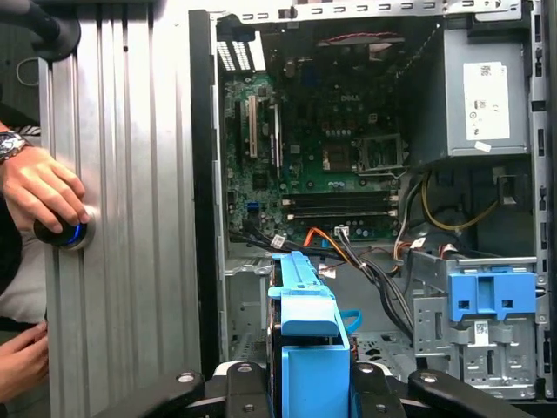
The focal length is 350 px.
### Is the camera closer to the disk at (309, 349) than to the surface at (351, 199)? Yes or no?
Yes.

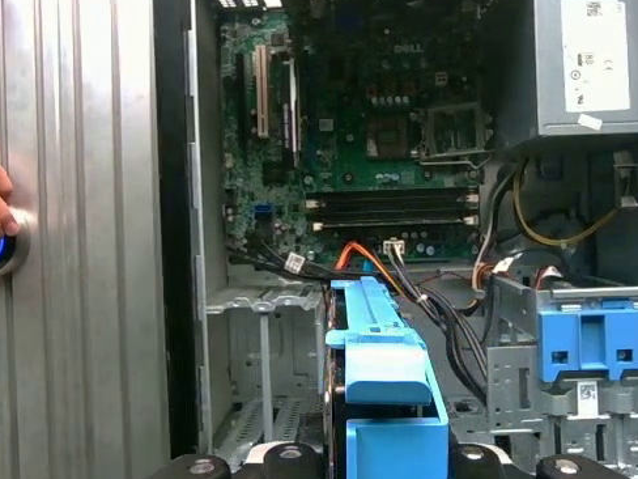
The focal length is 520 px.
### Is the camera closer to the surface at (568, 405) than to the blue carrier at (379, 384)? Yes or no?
No.

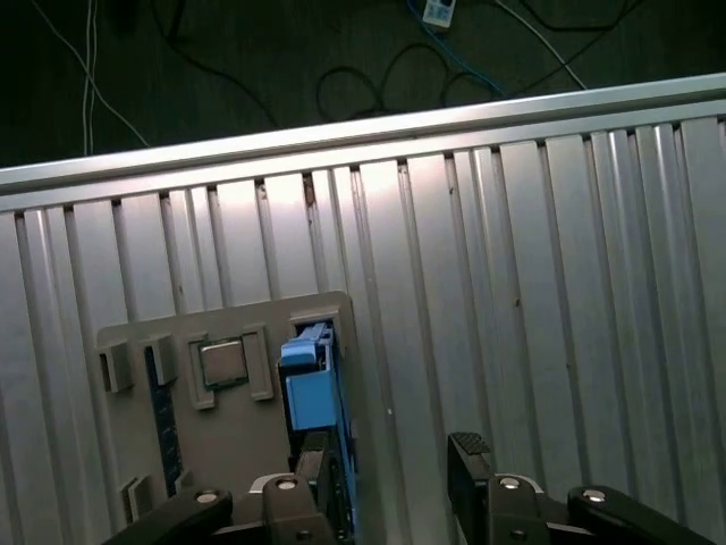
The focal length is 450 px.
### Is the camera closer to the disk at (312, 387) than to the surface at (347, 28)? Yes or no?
Yes.

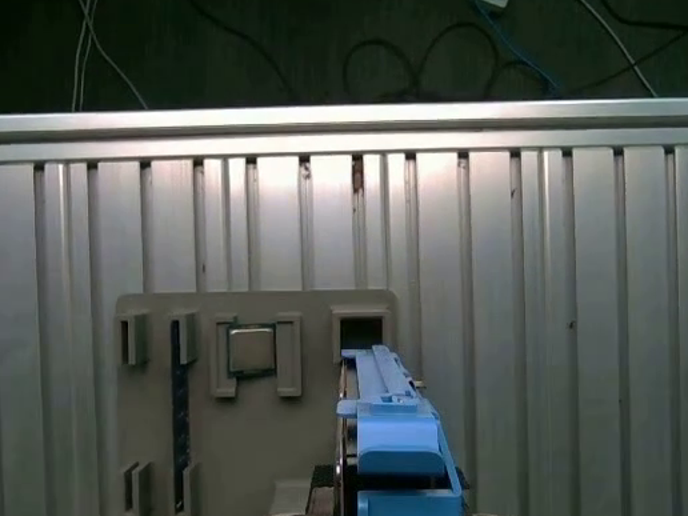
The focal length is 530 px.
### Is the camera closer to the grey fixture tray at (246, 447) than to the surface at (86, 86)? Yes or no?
Yes.

